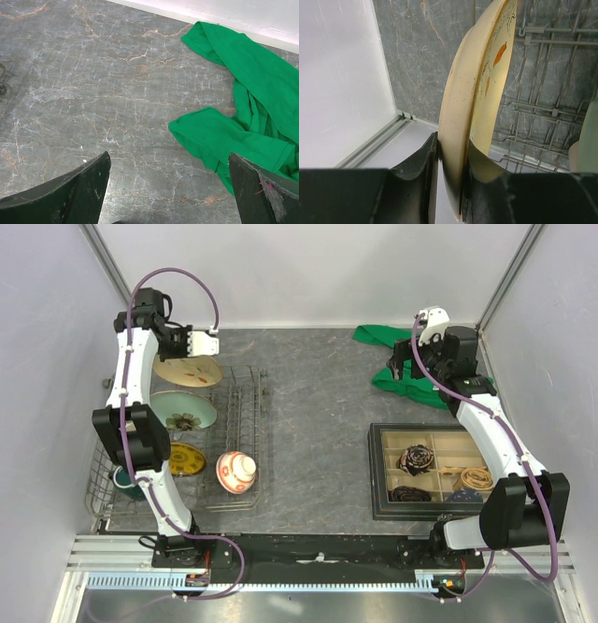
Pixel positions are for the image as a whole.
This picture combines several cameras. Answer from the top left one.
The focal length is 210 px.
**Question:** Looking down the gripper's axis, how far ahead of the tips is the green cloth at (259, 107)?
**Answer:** 18.5cm

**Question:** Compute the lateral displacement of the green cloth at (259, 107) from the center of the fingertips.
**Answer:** 15.6cm to the right

